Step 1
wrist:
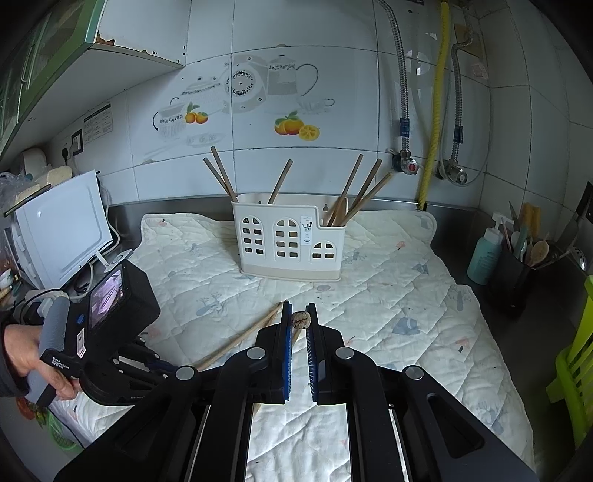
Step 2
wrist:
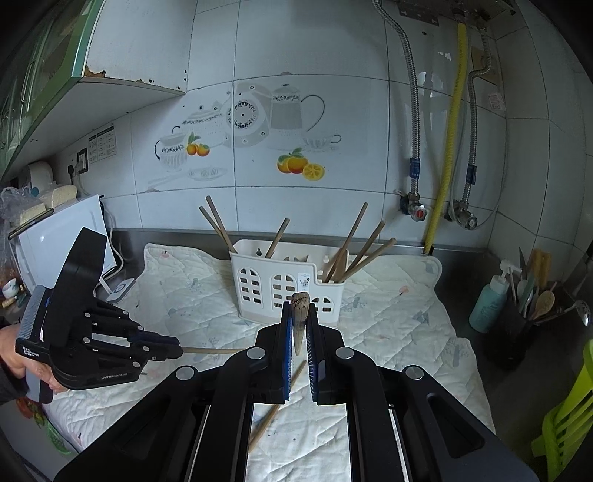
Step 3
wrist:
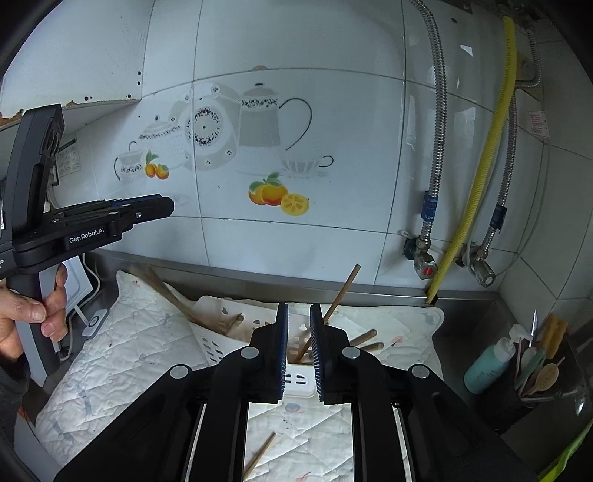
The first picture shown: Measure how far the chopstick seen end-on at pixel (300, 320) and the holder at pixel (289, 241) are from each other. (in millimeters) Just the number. 275
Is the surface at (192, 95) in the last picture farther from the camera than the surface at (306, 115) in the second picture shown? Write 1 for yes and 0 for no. 0
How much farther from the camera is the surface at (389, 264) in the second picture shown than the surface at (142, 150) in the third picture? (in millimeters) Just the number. 141
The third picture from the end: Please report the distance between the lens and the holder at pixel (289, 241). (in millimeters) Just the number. 382
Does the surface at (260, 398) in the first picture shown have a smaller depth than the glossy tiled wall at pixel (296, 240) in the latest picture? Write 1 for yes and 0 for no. 1
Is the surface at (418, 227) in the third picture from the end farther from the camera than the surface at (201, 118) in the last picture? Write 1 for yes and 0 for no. 1
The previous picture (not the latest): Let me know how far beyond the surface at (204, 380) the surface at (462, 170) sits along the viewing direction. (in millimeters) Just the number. 303
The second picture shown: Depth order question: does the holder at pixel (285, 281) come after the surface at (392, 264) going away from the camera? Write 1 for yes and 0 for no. 0
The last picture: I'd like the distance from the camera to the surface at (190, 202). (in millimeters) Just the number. 383
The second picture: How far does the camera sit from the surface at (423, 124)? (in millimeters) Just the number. 369
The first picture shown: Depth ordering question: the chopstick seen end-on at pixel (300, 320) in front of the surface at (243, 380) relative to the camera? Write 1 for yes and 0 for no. 0
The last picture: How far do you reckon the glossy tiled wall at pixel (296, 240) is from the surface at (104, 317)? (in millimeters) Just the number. 511
